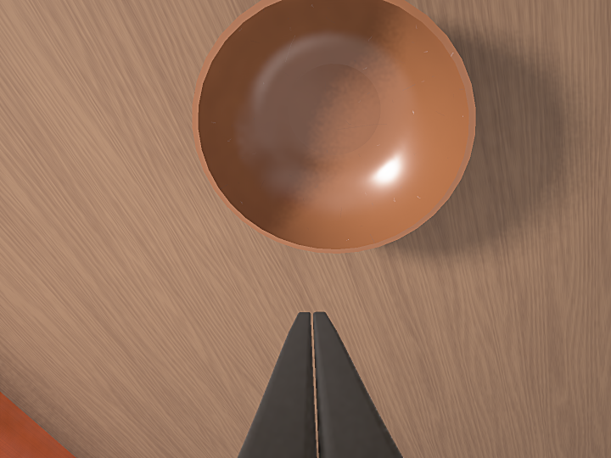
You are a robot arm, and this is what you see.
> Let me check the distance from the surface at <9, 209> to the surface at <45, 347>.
Approximately 15.7 centimeters
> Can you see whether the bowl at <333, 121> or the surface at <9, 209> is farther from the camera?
The surface at <9, 209>
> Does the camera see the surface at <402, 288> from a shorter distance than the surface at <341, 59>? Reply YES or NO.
NO
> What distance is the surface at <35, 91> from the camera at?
Approximately 26.1 centimeters
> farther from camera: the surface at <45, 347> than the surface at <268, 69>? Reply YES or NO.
YES
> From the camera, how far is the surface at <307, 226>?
Approximately 25.5 centimeters
